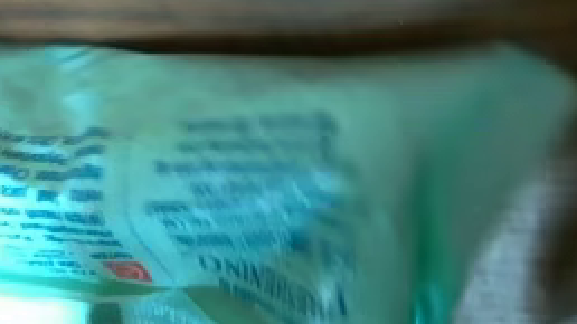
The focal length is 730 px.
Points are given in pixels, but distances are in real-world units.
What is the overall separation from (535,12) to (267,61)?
0.110 ft

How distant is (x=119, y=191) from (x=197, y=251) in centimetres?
1.3

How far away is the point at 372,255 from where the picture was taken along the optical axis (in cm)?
9.1

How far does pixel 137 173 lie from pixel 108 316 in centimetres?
2.3

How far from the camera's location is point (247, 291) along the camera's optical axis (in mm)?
96

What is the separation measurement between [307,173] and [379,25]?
2.0 centimetres

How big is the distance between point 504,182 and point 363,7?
2.9 cm

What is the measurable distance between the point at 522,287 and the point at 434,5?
0.043 metres

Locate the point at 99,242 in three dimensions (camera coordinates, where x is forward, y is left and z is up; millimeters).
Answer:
(99, 25, -11)

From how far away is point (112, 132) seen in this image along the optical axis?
0.095m

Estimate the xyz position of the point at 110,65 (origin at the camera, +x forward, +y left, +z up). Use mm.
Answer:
(98, 24, 13)

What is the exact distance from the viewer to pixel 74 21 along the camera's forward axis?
0.323 ft

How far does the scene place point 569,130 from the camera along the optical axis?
3.47 inches

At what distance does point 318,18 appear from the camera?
0.089m

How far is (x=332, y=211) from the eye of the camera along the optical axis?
0.089 metres

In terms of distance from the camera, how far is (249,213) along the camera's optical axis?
9.2 cm

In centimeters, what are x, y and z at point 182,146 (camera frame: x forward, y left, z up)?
(9.2, 1.3, 0.2)

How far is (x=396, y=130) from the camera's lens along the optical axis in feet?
0.283
